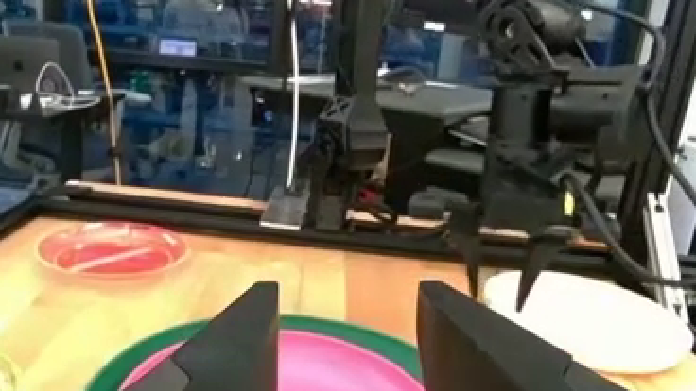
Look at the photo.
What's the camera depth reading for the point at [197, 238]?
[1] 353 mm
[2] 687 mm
[2] 687 mm
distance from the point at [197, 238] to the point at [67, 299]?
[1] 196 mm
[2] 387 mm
[1] 196 mm
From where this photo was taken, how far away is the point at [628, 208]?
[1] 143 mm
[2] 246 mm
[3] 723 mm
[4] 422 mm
[3] 723 mm
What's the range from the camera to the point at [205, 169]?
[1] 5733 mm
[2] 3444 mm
[2] 3444 mm
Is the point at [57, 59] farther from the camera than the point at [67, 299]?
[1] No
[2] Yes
[2] Yes
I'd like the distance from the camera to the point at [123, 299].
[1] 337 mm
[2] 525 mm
[2] 525 mm
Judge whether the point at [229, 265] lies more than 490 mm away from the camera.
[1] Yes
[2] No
[1] Yes
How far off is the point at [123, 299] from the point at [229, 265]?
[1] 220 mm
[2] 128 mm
[2] 128 mm
